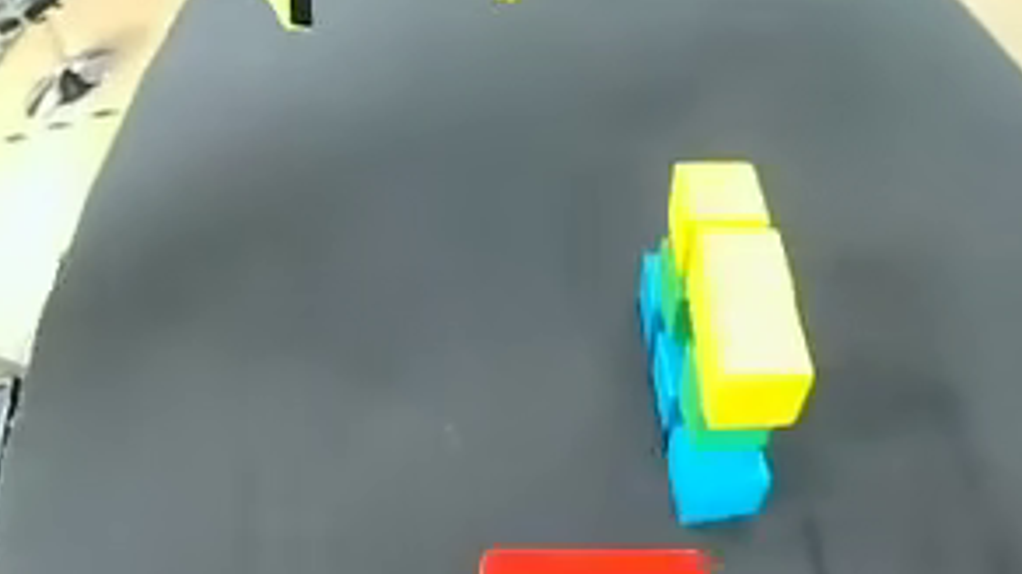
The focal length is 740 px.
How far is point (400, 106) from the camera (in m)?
0.421
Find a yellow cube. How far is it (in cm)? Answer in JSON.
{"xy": [750, 348], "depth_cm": 22.3}
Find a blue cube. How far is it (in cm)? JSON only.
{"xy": [719, 488], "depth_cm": 26.5}
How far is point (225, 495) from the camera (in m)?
0.283
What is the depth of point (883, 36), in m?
0.489
